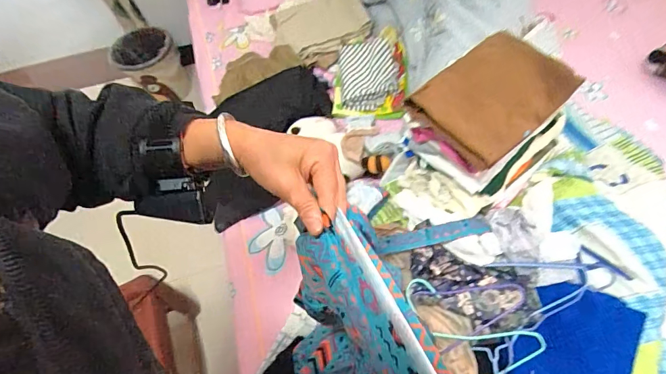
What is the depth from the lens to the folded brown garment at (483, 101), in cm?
67.4
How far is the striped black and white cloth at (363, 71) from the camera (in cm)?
116.1
